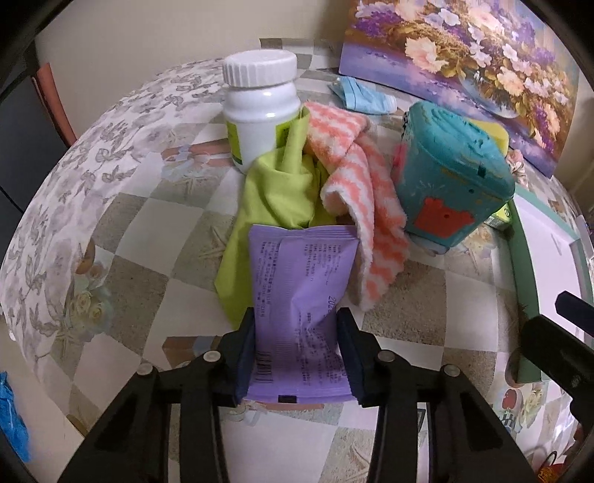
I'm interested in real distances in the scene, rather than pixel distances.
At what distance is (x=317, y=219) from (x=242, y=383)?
113mm

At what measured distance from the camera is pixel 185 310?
13.5 cm

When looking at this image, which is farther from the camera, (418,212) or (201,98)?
(201,98)

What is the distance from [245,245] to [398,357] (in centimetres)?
11.2

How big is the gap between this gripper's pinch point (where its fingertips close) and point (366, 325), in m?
0.047

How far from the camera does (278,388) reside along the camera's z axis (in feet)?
0.299

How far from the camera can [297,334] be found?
9.9 cm

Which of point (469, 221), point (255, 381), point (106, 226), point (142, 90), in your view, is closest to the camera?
point (255, 381)

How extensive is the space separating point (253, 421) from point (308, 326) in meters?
0.072

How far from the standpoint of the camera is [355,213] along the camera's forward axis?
0.381 ft

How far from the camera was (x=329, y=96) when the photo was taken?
27.1cm

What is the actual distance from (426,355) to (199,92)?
451 mm

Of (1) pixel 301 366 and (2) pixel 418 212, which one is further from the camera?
(2) pixel 418 212

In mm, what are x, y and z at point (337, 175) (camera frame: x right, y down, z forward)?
(24, -46, 125)

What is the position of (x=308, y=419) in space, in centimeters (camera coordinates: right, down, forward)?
(0.7, 9.6, 10.9)

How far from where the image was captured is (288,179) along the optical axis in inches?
5.72

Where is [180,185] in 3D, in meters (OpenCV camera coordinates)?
(-0.106, -0.064, 0.184)

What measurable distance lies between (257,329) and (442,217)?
0.456 ft

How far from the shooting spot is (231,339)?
0.089m

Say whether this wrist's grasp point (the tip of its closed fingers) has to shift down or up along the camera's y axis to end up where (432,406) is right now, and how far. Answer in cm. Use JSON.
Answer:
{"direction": "down", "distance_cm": 2.0}

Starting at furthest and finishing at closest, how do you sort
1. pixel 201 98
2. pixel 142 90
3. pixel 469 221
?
pixel 142 90
pixel 201 98
pixel 469 221

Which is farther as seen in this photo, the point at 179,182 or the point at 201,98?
the point at 201,98

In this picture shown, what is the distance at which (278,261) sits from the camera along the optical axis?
11.3cm

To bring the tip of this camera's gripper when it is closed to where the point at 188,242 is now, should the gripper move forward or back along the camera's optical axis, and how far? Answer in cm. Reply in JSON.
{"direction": "forward", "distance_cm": 2.7}

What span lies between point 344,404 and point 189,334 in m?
0.106

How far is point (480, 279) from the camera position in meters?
0.152

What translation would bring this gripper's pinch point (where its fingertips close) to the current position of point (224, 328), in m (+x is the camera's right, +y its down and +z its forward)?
(-0.044, 0.011, 0.001)
